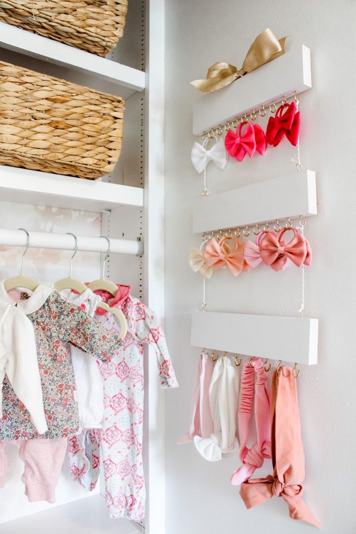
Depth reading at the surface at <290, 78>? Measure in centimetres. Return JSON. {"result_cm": 106.2}
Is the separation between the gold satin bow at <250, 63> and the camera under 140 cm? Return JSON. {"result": true}
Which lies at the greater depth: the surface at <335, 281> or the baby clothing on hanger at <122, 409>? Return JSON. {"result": "baby clothing on hanger at <122, 409>"}
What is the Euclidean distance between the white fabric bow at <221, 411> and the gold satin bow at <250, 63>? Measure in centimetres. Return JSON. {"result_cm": 62.7}
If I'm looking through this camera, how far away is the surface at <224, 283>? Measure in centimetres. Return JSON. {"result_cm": 121.2}
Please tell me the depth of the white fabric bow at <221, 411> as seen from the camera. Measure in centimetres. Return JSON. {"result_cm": 114.1}
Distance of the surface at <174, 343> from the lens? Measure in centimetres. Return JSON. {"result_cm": 133.8}
